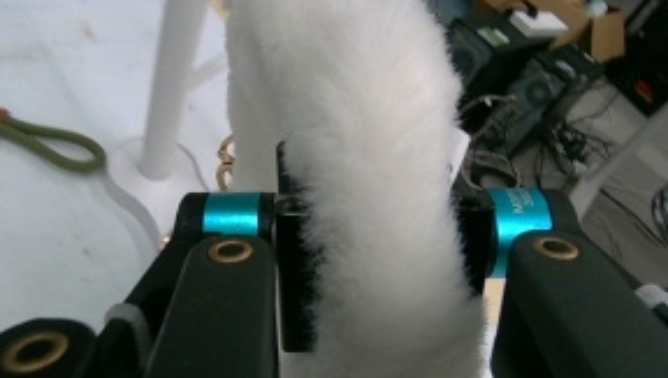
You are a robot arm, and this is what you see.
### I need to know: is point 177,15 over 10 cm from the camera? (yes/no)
yes

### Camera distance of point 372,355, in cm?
About 8.6 cm.

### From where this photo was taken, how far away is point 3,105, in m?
Maybe 0.329 m.

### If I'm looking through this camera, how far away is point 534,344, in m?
Looks like 0.067 m.

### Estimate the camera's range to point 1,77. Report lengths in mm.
Somewhere near 343 mm.

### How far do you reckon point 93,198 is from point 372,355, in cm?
It's about 27.2 cm.

